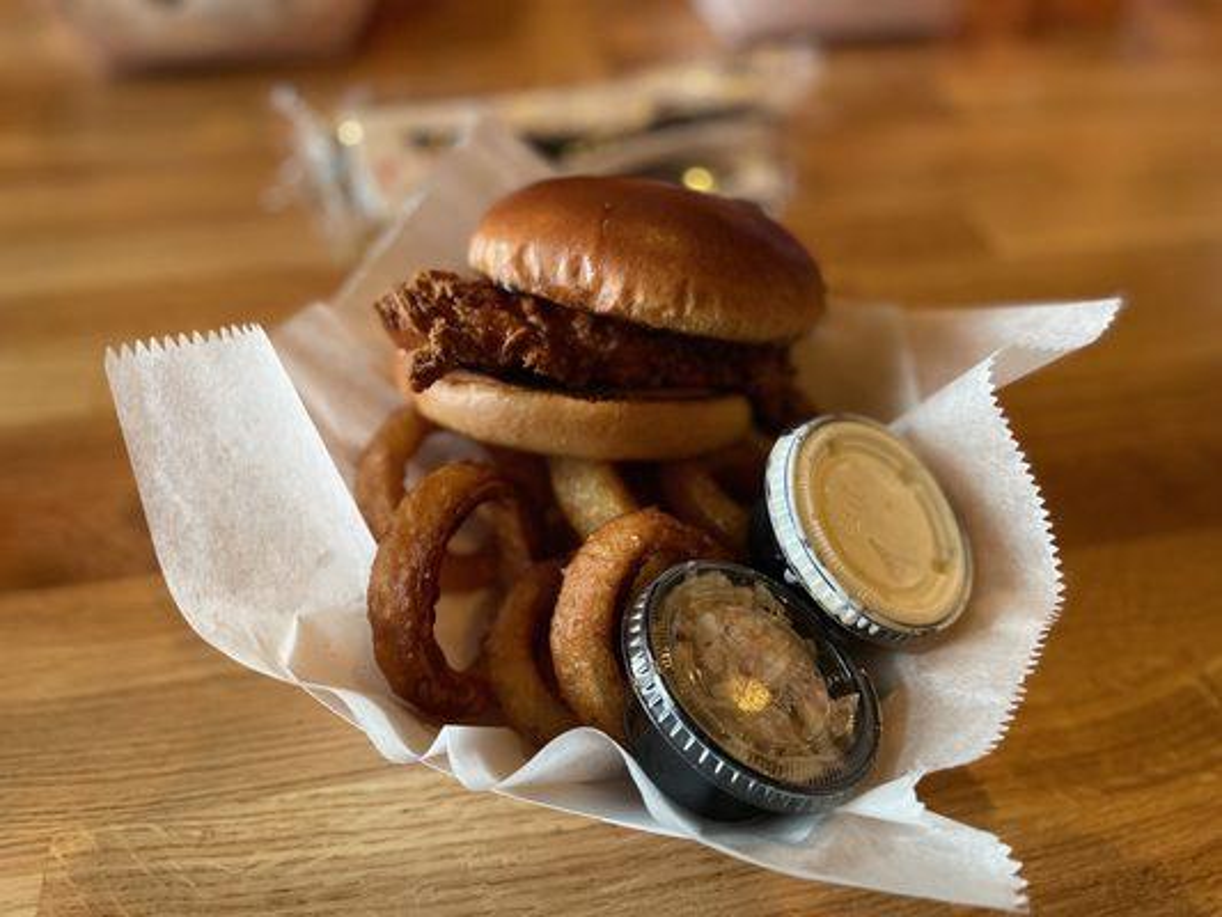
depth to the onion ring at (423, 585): 18.8 in
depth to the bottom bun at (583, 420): 19.9 in
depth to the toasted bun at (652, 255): 19.8 in
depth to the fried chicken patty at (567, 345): 20.0 in
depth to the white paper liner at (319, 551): 19.3 in
